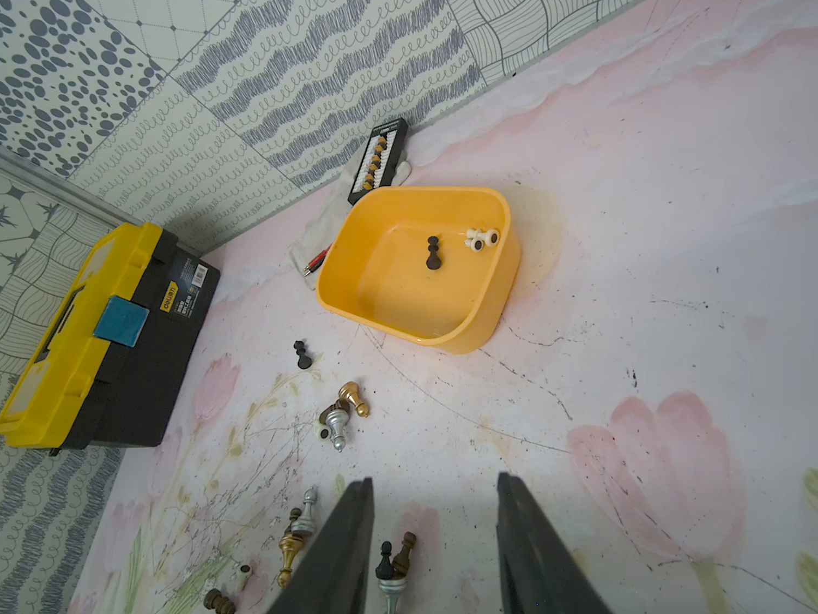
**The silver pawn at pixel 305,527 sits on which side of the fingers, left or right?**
left

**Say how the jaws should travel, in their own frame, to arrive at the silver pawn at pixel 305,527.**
left: 0.128 meters / down: 0.283 meters / forward: 0.171 meters

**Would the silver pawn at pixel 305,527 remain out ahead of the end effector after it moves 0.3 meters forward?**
no

